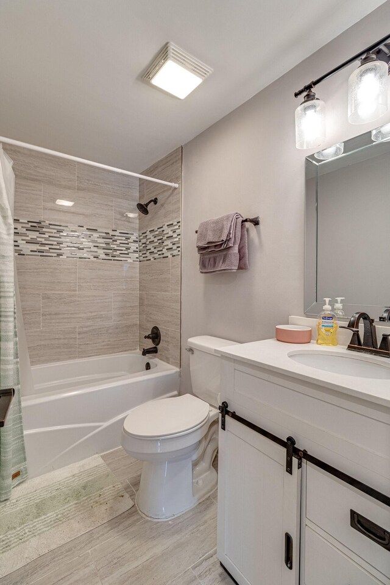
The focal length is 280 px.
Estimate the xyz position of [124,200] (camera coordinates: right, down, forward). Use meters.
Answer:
(-0.72, -0.94, 2.82)

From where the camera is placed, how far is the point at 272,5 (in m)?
1.14

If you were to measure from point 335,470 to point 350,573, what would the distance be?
25 centimetres

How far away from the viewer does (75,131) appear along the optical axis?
2051 mm

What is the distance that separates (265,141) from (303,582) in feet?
6.22

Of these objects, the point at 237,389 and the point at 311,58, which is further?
the point at 311,58

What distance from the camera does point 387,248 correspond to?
1.12m

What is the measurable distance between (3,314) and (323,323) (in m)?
1.65

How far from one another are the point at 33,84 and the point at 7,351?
151 cm

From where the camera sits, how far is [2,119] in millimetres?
1871

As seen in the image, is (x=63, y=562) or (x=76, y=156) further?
(x=76, y=156)

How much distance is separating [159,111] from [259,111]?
2.11 feet

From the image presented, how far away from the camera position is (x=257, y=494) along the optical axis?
93 centimetres

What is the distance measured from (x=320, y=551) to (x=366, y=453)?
35 centimetres

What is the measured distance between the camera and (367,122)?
112 cm

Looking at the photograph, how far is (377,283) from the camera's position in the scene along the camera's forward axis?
3.78 ft

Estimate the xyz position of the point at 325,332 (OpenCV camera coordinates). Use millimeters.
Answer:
(570, 175, 1211)

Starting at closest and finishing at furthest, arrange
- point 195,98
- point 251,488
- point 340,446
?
point 340,446
point 251,488
point 195,98

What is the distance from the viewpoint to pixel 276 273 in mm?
1536

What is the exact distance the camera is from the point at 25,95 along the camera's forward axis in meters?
1.65

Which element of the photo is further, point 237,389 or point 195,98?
point 195,98

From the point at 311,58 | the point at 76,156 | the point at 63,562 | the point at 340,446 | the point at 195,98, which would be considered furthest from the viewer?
the point at 76,156

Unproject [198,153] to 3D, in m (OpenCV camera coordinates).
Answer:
(0.03, -1.05, 2.10)
